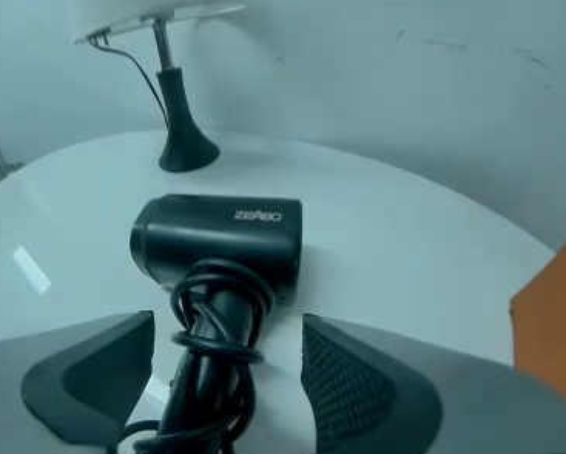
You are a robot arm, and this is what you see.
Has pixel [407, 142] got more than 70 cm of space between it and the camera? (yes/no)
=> No
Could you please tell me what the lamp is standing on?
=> The lamp is standing on a white table with a curved edge.
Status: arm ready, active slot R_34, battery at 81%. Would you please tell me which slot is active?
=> The active slot is R_34.
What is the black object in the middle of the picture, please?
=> A hair dryer
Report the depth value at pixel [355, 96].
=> Approximately 30.1 cm
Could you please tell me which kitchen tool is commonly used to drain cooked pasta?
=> A colander
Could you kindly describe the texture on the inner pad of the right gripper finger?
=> A fine crosshatched grid
